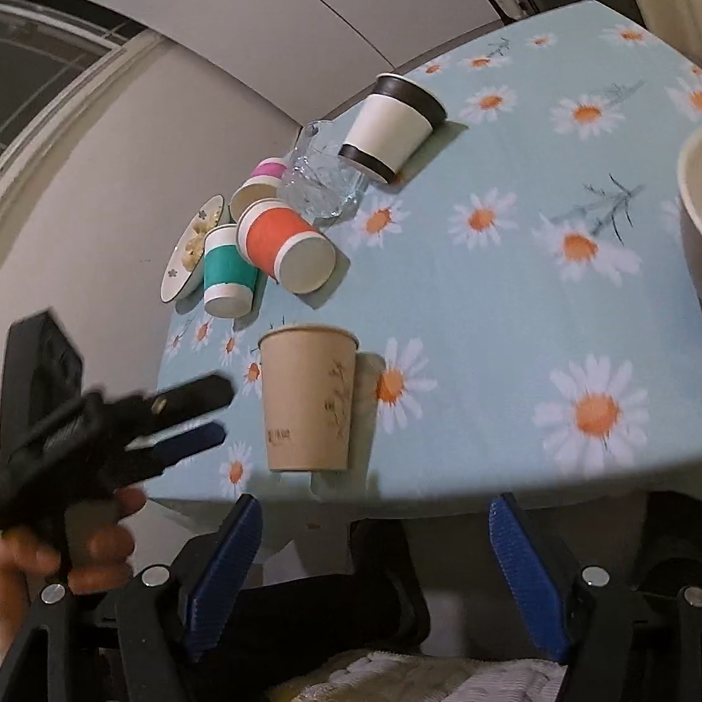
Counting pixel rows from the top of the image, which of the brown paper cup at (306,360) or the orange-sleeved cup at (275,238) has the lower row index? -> the orange-sleeved cup
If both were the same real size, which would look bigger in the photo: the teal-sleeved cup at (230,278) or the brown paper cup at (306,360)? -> the brown paper cup
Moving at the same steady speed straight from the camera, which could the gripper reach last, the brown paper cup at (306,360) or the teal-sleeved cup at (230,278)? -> the teal-sleeved cup
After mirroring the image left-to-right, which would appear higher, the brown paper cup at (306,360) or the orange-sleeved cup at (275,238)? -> the orange-sleeved cup
